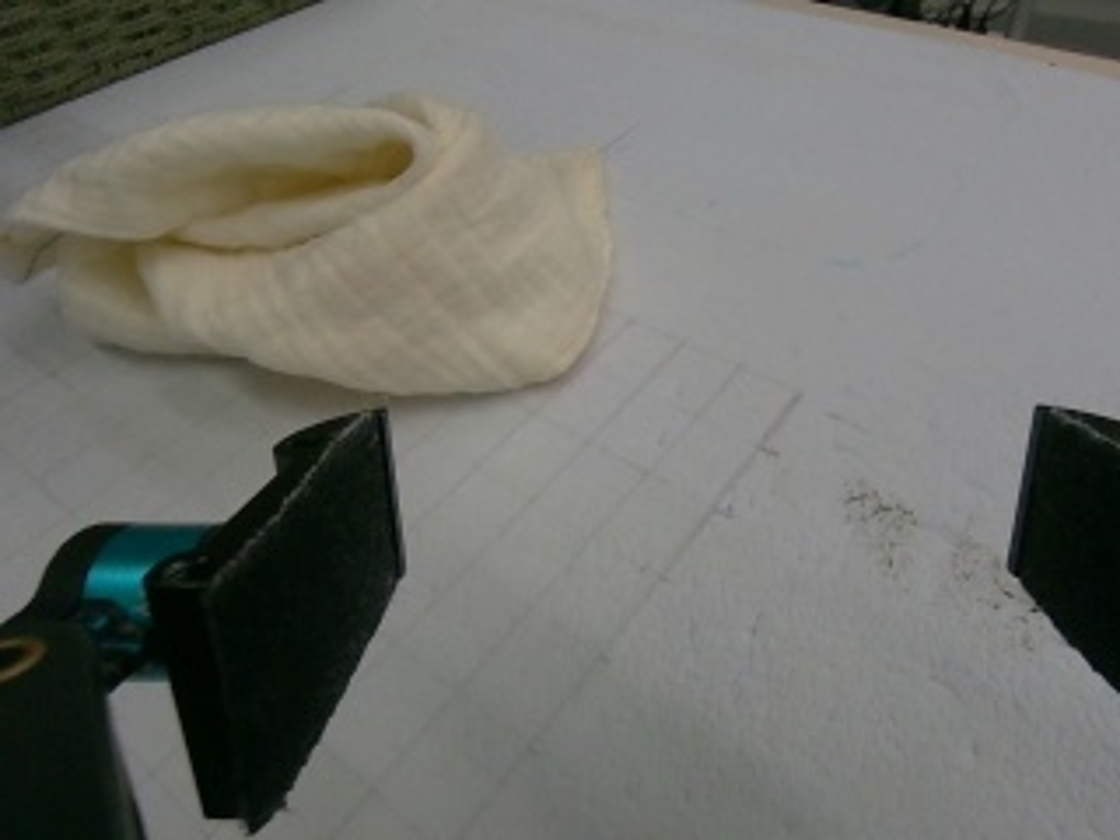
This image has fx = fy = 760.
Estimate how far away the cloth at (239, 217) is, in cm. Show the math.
Physical size ≈ 16.3 cm
Edges: (39, 182), (608, 283)
Size in the image = √((608 - 39)² + (283 - 182)²) = 578 px
Depth = focal length × physical size / size in the image = 760 × 16.3 / 578 = 21.4 cm
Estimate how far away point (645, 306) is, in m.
0.25
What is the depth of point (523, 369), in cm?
21.9
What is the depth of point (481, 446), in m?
0.21
